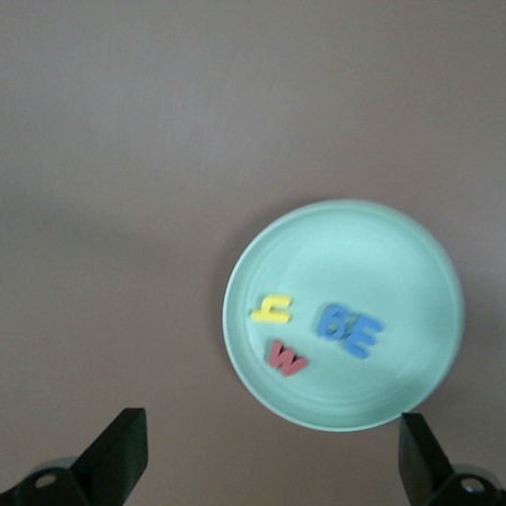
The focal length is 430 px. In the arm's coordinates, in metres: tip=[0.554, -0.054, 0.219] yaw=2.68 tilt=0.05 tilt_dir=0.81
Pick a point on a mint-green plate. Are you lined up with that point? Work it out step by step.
Mint-green plate: at (360, 255)
Where the gripper would land: (293, 306)
Offset right in the image ≈ 0.058 m
Offset up in the image ≈ 0.045 m
Image right, in the arm's axes = (cos(yaw), sin(yaw)) = (cos(2.68), sin(2.68)) = (-0.895, 0.445)
Image up, in the arm's axes = (-sin(yaw), cos(yaw)) = (-0.445, -0.895)
Move = offset right × image right + offset up × image up = 0.058 × (-0.895, 0.445) + 0.045 × (-0.445, -0.895) = (-0.072, -0.014) m
Goal = tip + move = (0.554, -0.054) + (-0.072, -0.014) = (0.482, -0.068) m
Distance to move = √((-0.072)² + (-0.014)²) = 0.073 m
Lined up (within 0.02 m)? 0.073 ≥ 0.02, so no
